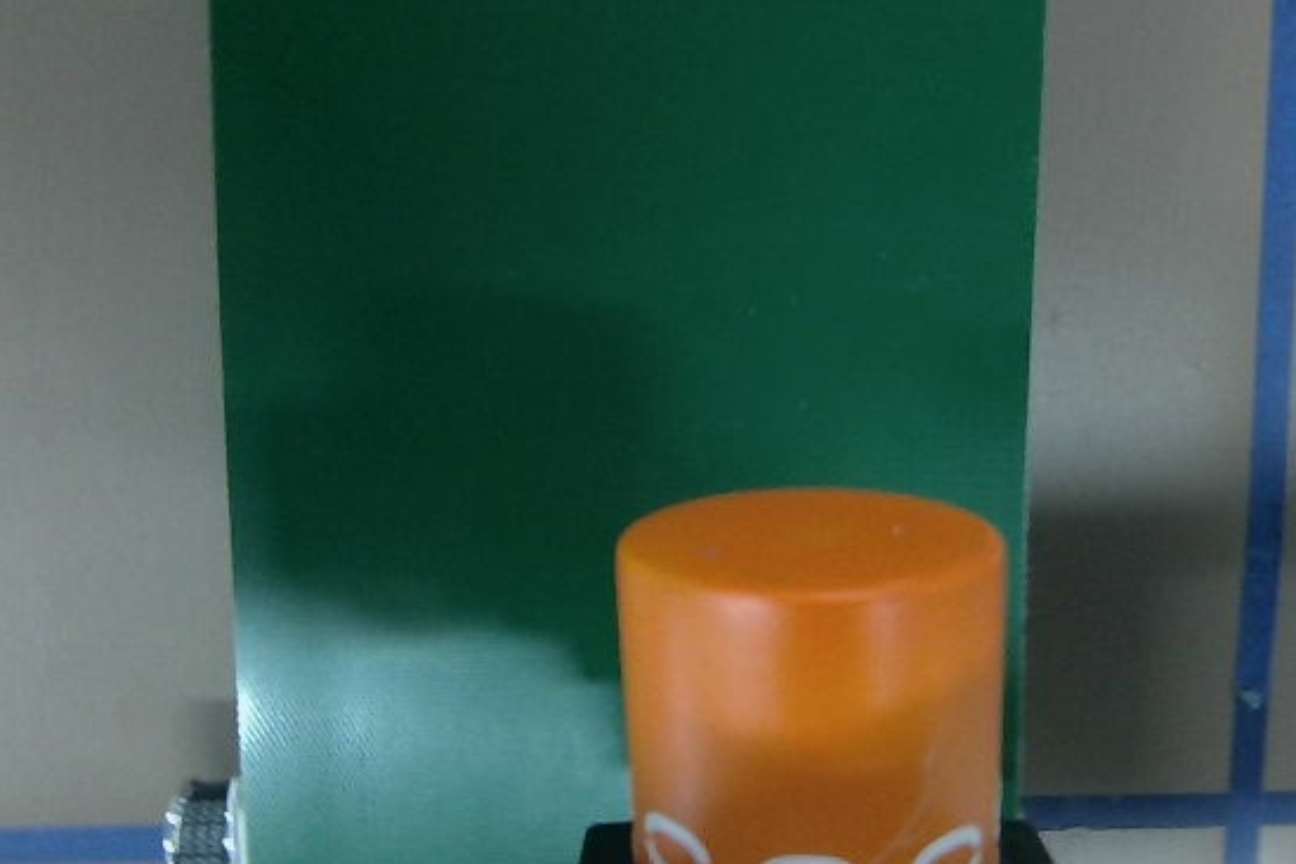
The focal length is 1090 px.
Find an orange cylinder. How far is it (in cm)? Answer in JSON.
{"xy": [813, 631], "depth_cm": 11.5}
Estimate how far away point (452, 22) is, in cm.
19.0
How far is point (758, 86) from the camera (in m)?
0.19
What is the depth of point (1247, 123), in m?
0.28
